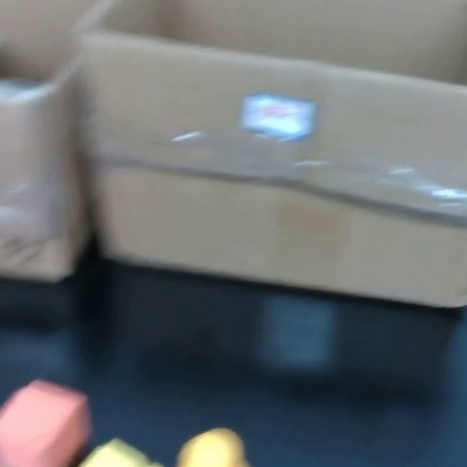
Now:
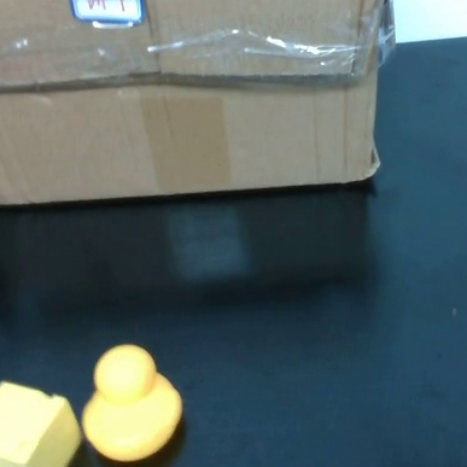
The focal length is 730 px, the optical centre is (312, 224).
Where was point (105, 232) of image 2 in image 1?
[214, 306]
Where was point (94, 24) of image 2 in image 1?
[261, 133]
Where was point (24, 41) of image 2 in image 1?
[197, 134]
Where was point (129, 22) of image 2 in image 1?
[293, 137]
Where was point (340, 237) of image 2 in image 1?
[426, 359]
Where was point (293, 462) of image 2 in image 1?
out of view
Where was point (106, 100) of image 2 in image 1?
[248, 194]
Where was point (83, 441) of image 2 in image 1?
out of view
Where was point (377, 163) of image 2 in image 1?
out of view
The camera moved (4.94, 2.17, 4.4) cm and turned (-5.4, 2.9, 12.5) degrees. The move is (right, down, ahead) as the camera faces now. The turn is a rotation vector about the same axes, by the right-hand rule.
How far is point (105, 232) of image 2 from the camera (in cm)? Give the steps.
Same point in image 1: (214, 306)
Lens distortion: small
Without the rotation = (214, 306) rotated by (5.4, -2.9, -12.5) degrees = (190, 261)
Shift in x = 190 - 105 = 85 px
Pixels from centre = 190 - 312 = -122 px
Depth = (focal length · move right - pixels from centre · move ahead) / shift = (730 · 4.94 - (-122) · 4.4) / 85 = (3606.2 - (-536.8)) / 85 = 4143 / 85 = 48.7 cm
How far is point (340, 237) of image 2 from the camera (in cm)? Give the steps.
Same point in image 1: (426, 359)
Lens distortion: small
Without the rotation = (426, 359) rotated by (5.4, -2.9, -12.5) degrees = (406, 265)
Shift in x = 406 - 340 = 66 px
Pixels from centre = 406 - 312 = 94 px
Depth = (focal length · move right - pixels from centre · move ahead) / shift = (730 · 4.94 - 94 · 4.4) / 66 = (3606.2 - 413.6) / 66 = 3192.6 / 66 = 48.4 cm
